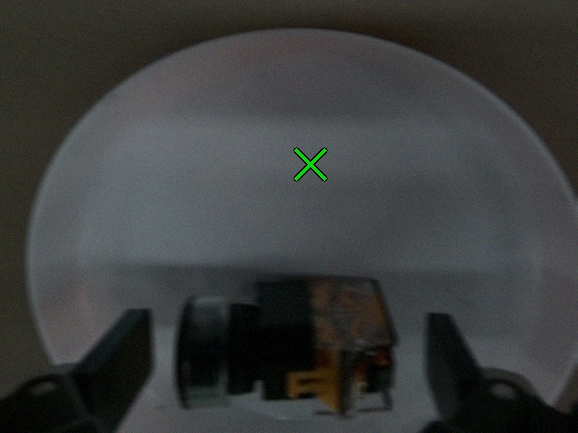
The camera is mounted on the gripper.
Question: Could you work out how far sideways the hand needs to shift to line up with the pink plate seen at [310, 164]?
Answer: right: 0.6 centimeters

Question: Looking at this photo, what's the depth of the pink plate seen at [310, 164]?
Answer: about 15.6 centimeters

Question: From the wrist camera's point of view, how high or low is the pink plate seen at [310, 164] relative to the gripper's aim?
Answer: up: 5.7 centimeters

